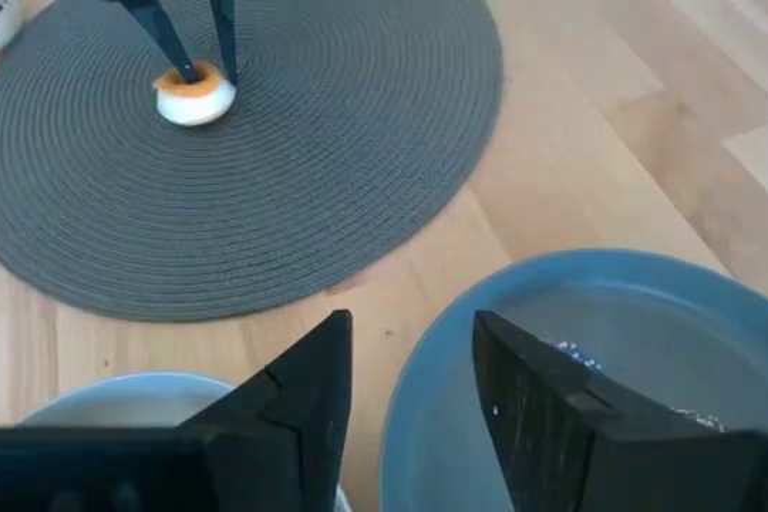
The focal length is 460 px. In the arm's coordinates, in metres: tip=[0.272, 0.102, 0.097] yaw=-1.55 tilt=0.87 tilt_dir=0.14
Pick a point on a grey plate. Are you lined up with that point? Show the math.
Grey plate: pixel (689, 339)
Where the gripper would land if it went straight down: (436, 412)
Gap right in the image: about 0.114 m
Gap up in the image: about 0.031 m
Image right, in the arm's axes = (cos(yaw), sin(yaw)) = (cos(-1.55), sin(-1.55)) = (0.021, -1.000)
Image up, in the arm's axes = (-sin(yaw), cos(yaw)) = (1.000, 0.021)
Move = gap right * image right + gap up * image up = 0.114 * (0.021, -1.000) + 0.031 * (1.000, 0.021) = (0.033, -0.113) m
New position = tip + move = (0.272, 0.102) + (0.033, -0.113) = (0.305, -0.011) m
Length of the move = sqrt(0.033^2 + (-0.113)^2) = 0.118 m
Lined up (within 0.02 m)? 0.118 >= 0.02, so no
